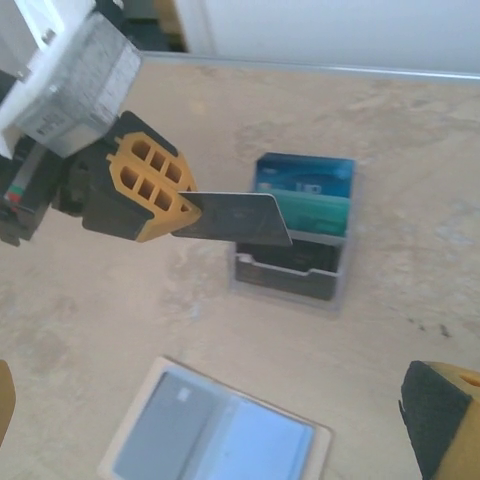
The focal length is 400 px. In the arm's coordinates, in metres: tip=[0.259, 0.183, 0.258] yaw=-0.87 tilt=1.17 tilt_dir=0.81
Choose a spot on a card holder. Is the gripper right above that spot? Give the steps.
Card holder: at (288, 272)
Where the gripper would land: below the image
Error right in the image ≈ 0.018 m
Error up in the image ≈ 0.164 m
Image right, in the arm's axes = (cos(yaw), sin(yaw)) = (cos(-0.87), sin(-0.87)) = (0.645, -0.764)
Image up, in the arm's axes = (-sin(yaw), cos(yaw)) = (0.764, 0.645)
Move = error right · image right + error up · image up = 0.018 · (0.645, -0.764) + 0.164 · (0.764, 0.645) = (0.137, 0.092) m
Target = tip + move = (0.259, 0.183) + (0.137, 0.092) = (0.396, 0.275) m
Distance to move = √(0.137² + 0.092²) = 0.165 m
Lined up (within 0.02 m)? 0.165 ≥ 0.02, so no
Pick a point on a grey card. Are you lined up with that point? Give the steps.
Grey card: at (233, 218)
Where the gripper would land: below the image
Error right in the image ≈ -0.007 m
Error up in the image ≈ 0.124 m
Image right, in the arm's axes = (cos(yaw), sin(yaw)) = (cos(-0.87), sin(-0.87)) = (0.645, -0.764)
Image up, in the arm's axes = (-sin(yaw), cos(yaw)) = (0.764, 0.645)
Move = error right · image right + error up · image up = -0.007 · (0.645, -0.764) + 0.124 · (0.764, 0.645) = (0.090, 0.085) m
Target = tip + move = (0.259, 0.183) + (0.090, 0.085) = (0.349, 0.268) m
Distance to move = √(0.090² + 0.085²) = 0.124 m
Lined up (within 0.02 m)? 0.124 ≥ 0.02, so no
